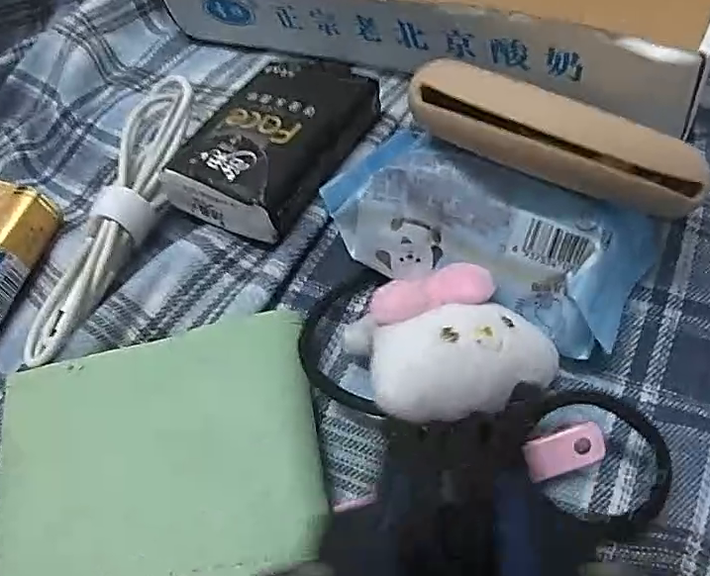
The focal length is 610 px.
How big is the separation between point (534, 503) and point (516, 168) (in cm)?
7.2

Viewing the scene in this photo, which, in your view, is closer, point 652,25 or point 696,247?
point 696,247

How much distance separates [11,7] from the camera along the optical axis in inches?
11.81

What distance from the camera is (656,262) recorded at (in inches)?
6.13

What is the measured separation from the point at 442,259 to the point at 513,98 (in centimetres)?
4.6

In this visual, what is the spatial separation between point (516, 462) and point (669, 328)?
6.7cm

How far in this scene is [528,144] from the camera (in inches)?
4.79

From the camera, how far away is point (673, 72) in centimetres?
15.4

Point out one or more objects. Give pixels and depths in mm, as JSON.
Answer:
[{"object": "green wallet", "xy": [159, 466], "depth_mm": 144}, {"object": "blue snack packet", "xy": [496, 239], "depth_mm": 140}, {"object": "small plush toy", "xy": [461, 362], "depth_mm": 122}, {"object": "pink tag", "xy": [565, 453], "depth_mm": 129}]

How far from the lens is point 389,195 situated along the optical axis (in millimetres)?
152

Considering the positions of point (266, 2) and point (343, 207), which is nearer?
point (343, 207)

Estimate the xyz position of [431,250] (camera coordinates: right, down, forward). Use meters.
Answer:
(0.019, -0.009, 0.154)

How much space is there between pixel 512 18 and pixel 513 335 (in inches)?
4.21

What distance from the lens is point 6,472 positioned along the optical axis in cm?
14.9

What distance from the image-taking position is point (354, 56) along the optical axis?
23.1cm

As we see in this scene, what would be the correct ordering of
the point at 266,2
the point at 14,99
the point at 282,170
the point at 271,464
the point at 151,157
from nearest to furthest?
the point at 271,464 → the point at 282,170 → the point at 151,157 → the point at 266,2 → the point at 14,99

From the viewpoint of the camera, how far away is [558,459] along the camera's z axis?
0.129m

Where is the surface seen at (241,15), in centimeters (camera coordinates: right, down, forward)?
(-5.2, -11.7, 24.3)
